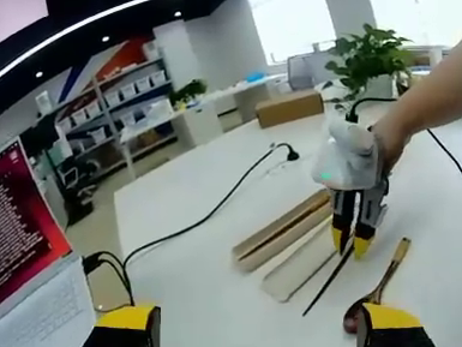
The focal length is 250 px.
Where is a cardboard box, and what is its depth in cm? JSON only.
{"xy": [293, 106], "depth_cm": 105.8}
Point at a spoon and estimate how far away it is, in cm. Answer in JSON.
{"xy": [352, 316], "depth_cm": 26.7}
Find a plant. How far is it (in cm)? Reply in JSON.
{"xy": [195, 88], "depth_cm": 322.5}
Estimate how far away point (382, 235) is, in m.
0.386
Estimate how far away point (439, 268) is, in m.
0.291
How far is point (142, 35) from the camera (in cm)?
438.9
